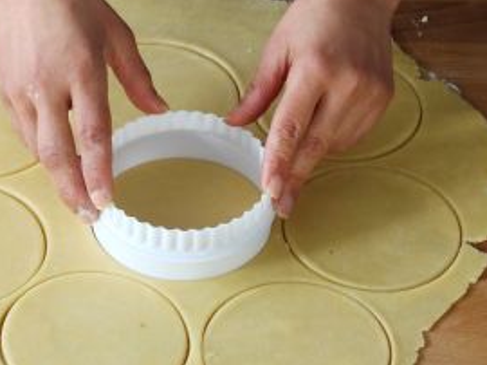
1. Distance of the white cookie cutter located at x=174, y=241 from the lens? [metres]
The depth is 1.102 metres.
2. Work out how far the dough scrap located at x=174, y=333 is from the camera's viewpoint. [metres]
Its depth is about 1.103 metres.
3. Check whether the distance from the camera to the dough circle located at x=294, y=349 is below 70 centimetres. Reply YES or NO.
NO
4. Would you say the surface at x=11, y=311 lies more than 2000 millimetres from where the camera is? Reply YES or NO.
NO
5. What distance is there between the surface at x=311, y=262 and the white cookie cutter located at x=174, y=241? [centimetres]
Looks like 8.2 centimetres.
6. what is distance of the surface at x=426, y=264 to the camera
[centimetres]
Roughly 114.3 centimetres.
